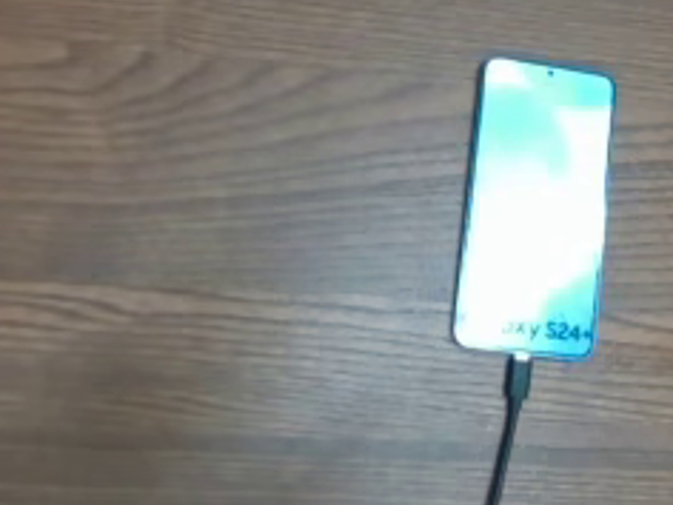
I'm wondering whether the phone is less wide than 2 in. No
